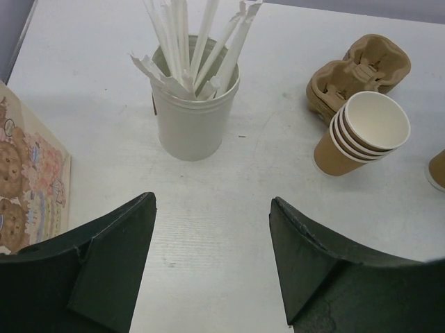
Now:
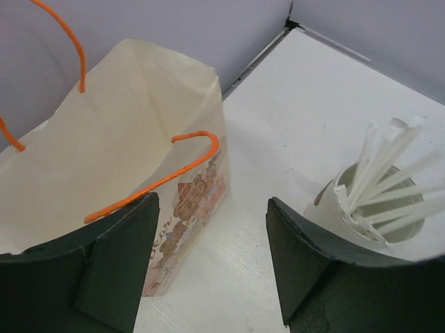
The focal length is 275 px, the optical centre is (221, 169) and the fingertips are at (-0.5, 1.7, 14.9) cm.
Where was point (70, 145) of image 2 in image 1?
out of view
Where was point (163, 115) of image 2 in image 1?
out of view
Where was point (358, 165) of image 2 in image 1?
[161, 48]
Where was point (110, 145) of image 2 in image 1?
out of view
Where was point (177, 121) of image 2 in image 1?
out of view
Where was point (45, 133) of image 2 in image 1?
out of view
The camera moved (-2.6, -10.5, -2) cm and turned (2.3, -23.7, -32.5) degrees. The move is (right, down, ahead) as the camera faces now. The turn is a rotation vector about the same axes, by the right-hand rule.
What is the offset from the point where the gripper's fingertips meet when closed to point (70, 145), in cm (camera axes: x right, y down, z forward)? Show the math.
In image 1: out of view, so can't triangulate
Estimated depth ≈ 28.9 cm
Right of the camera ≈ -16.0 cm
Down from the camera ≈ -2.6 cm
Offset = (right, down, depth) - fingertips = (-16.0, -2.6, 28.9) - (-0.5, 1.7, 14.9) = (-15.5, -4.3, 14.0) cm
Between the fingers? no
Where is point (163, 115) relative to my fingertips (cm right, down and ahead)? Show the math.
In image 1: out of view, so can't triangulate
Estimated depth ≈ 36.2 cm
Right of the camera = (x - centre x) · depth / focal length = (163 - 221) · 36.2 / 275 = -7.6 cm
Down from the camera = (y - centre y) · depth / focal length = (115 - 169) · 36.2 / 275 = -7.1 cm
Offset = (right, down, depth) - fingertips = (-7.6, -7.1, 36.2) - (-0.5, 1.7, 14.9) = (-7.1, -8.8, 21.3) cm
Between the fingers? no
